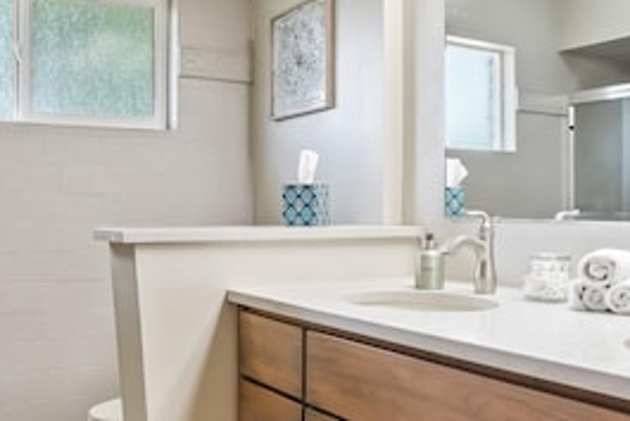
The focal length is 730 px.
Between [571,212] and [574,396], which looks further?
[571,212]

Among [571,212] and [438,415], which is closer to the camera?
[438,415]

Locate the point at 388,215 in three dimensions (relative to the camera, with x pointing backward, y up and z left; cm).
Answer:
(-228, -1, -22)

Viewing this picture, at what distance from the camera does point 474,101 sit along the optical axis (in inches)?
82.1

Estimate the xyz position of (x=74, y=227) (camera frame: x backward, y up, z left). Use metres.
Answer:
(-2.64, -0.06, 0.89)

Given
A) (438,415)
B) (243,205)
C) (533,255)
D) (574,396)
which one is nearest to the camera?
(574,396)

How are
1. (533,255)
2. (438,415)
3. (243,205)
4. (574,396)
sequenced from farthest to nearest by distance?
(243,205)
(533,255)
(438,415)
(574,396)

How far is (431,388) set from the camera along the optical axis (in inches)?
48.2

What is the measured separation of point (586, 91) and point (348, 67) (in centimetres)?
87

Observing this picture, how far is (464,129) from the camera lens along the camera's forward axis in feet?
6.92

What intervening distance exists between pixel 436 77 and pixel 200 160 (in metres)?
1.12

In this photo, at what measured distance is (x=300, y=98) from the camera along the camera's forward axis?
105 inches

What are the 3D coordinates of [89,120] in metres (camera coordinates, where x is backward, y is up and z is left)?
(-2.74, 0.34, 0.87)

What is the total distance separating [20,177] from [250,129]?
943mm

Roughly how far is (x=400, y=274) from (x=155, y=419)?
0.81 meters

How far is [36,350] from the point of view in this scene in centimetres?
258

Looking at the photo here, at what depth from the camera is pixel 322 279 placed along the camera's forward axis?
1.98m

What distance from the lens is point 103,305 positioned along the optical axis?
2693mm

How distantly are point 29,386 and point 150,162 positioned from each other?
0.93 m

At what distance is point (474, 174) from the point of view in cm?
209

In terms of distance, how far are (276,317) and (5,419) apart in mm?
1412

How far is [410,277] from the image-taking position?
2.13 meters
